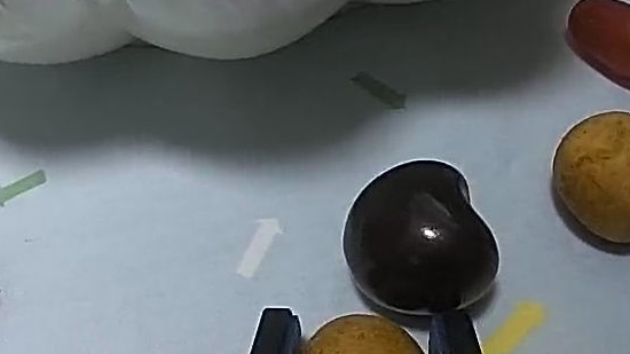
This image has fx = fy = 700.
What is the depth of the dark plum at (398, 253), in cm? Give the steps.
True size: about 2.5 cm
Edge pixels: (351, 277), (477, 214)
Size in the image = sqrt((477 - 351)^2 + (277 - 214)^2) = 141 px
Depth = focal length * true size / size in the image = 700 * 2.5 / 141 = 12.4 cm
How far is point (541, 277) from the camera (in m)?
0.136
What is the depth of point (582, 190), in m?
0.132
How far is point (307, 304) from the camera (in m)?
0.135
